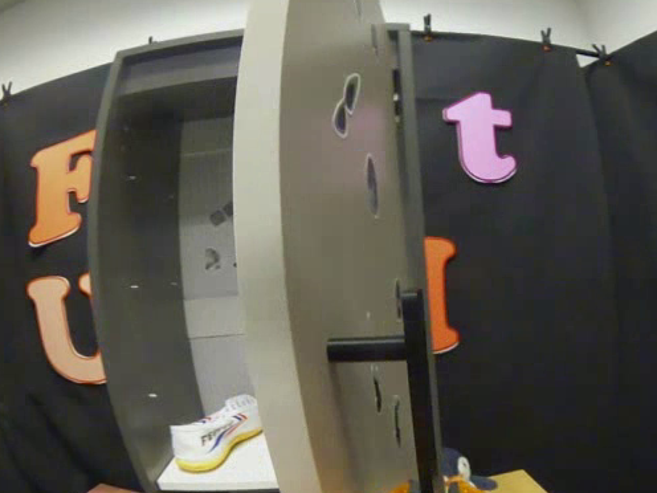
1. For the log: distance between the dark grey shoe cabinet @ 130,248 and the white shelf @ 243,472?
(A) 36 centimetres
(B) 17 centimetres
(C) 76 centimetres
A
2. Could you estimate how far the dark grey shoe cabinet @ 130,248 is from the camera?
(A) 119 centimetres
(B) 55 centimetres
B
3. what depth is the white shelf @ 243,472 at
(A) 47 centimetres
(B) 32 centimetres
A
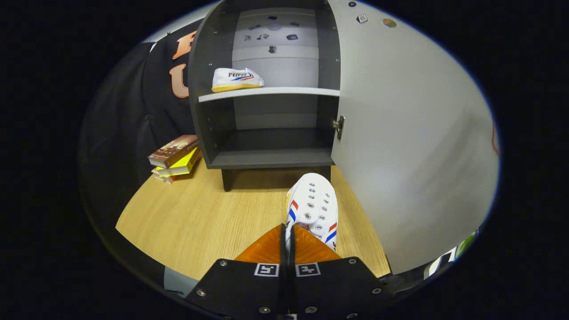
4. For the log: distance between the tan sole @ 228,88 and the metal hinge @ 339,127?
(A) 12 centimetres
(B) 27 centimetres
B
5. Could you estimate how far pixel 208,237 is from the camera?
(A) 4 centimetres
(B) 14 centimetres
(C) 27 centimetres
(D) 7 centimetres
C
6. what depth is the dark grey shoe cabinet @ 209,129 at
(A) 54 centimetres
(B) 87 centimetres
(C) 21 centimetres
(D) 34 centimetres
D
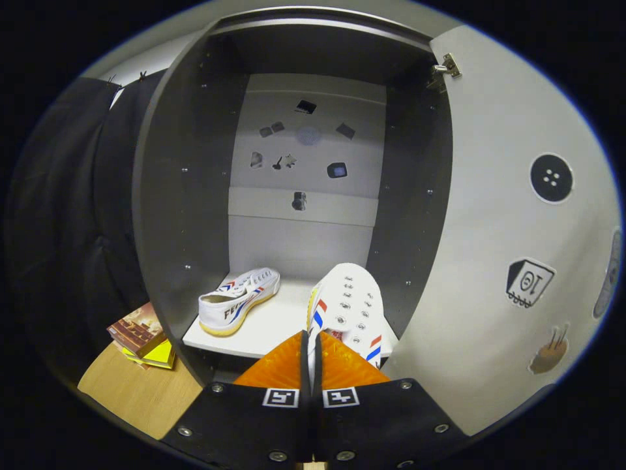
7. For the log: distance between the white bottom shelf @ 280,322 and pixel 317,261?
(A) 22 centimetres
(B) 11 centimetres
A
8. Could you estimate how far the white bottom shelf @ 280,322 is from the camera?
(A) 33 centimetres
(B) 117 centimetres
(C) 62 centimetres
A
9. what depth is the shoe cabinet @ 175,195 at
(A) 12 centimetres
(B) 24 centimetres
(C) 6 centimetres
B
